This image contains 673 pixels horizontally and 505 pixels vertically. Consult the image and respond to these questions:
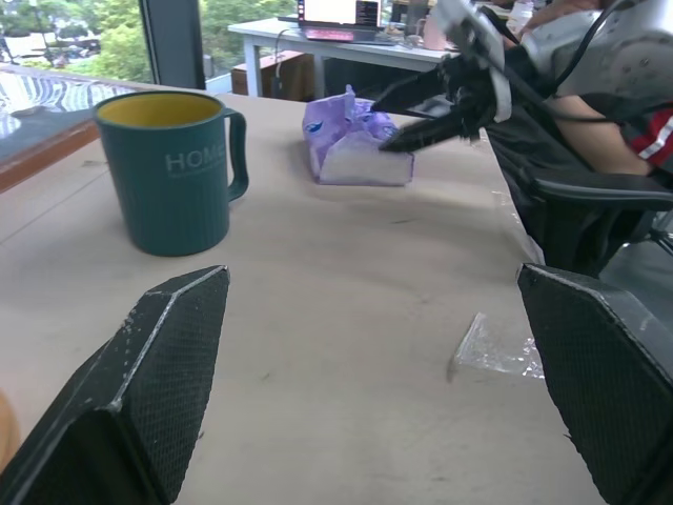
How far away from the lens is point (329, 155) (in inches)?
14.87

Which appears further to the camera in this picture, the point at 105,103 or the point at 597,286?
the point at 105,103

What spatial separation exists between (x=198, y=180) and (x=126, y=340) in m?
0.220

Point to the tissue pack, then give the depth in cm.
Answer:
[353,138], 37.2 cm

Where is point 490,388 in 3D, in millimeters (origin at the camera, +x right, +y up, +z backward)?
(78, -69, -210)

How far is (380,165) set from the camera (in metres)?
0.382

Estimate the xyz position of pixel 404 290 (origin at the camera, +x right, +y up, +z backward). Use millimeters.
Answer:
(44, -24, -272)

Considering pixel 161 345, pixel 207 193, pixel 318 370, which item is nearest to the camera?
pixel 161 345

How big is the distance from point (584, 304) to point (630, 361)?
1.4 cm

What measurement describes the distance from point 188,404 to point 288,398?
0.436ft

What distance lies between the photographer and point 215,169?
276mm

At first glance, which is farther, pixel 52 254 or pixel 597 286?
pixel 52 254

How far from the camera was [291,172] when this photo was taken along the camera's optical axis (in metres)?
0.410

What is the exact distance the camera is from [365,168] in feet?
1.260

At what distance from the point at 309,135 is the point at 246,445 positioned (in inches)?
11.98

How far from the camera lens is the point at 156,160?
0.793ft

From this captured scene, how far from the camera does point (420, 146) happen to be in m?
0.362

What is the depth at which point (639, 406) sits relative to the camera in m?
0.061
